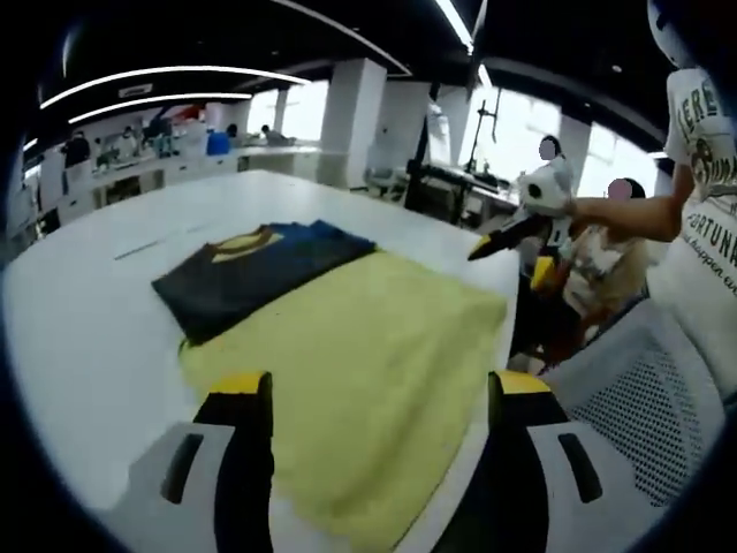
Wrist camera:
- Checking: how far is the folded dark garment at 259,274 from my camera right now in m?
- Roughly 0.289 meters from the viewpoint.
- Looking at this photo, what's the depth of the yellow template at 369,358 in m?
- 0.221 meters.
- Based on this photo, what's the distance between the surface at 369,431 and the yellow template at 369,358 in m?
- Roughly 0.076 meters in a straight line.
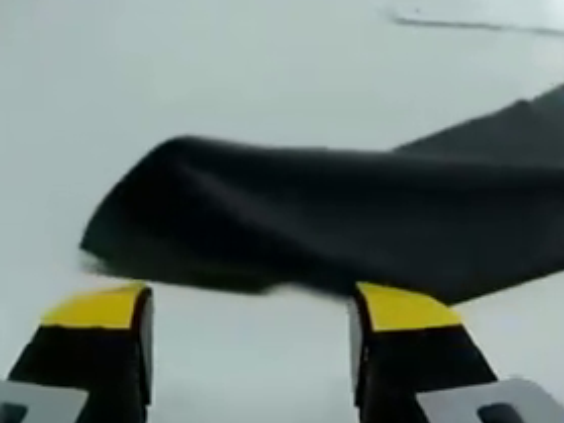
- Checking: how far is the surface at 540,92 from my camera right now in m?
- Roughly 0.301 meters from the viewpoint.
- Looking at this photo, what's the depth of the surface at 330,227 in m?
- 0.195 meters.
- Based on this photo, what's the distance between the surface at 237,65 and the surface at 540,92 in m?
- Roughly 0.255 meters in a straight line.
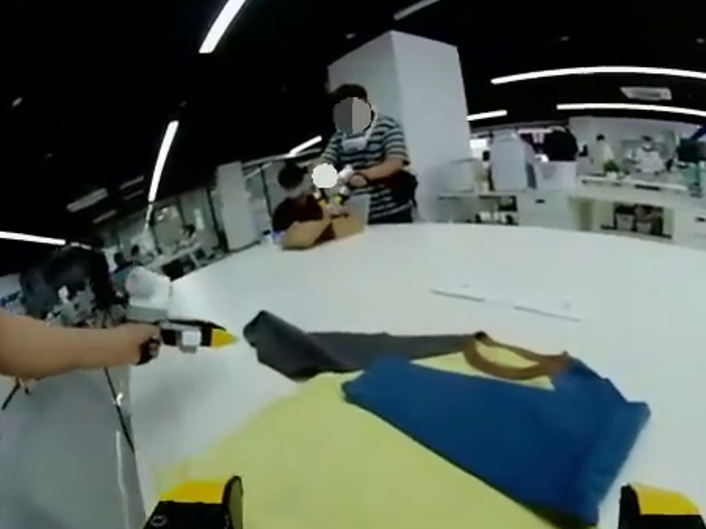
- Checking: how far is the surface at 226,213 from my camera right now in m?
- Roughly 5.579 meters from the viewpoint.
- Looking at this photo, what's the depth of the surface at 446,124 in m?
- 3.304 meters.
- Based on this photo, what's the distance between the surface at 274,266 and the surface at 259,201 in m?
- Roughly 5.078 meters in a straight line.
